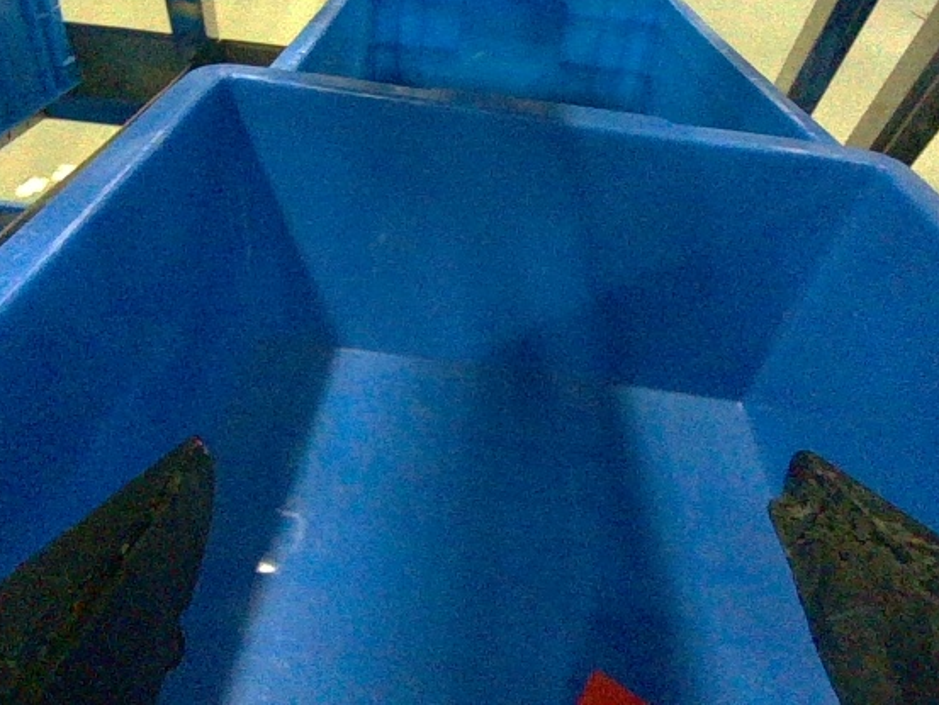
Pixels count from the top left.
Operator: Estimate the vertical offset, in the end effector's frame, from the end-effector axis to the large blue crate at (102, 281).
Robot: down: 39 mm
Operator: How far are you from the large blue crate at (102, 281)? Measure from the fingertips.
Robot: 189 mm
